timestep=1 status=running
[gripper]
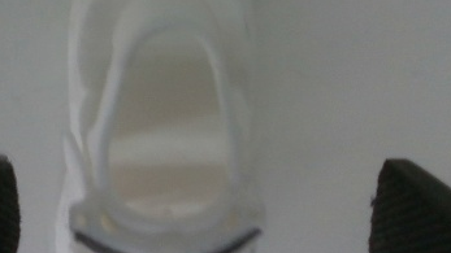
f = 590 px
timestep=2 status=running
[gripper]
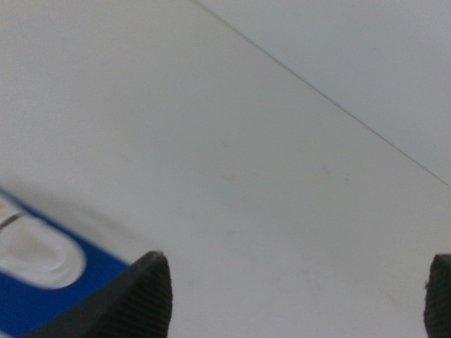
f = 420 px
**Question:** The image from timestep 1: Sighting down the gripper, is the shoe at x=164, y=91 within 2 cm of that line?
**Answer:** Yes.

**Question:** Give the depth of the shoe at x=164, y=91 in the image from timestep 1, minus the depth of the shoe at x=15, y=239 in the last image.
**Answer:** -20.4 cm.

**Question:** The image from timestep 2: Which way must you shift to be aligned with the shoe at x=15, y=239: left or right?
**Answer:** Left.

